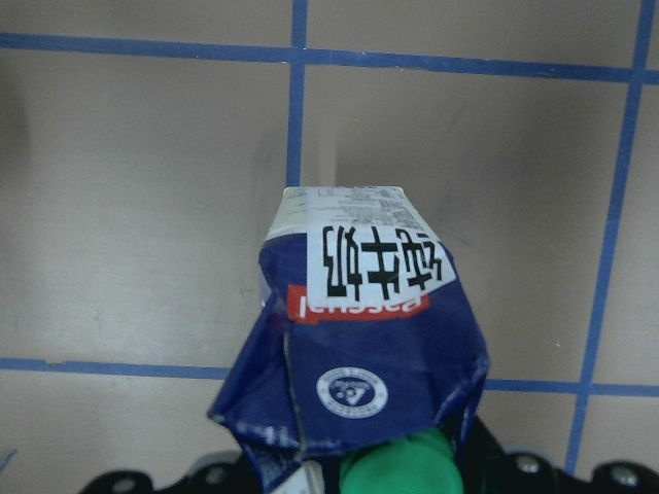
| foreground pick, pixel column 144, row 412 vs pixel column 98, row 21 | Pixel column 98, row 21 |
| pixel column 118, row 104 range from camera | 32.9 cm |
| depth at pixel column 152, row 228 | 34.8 cm |
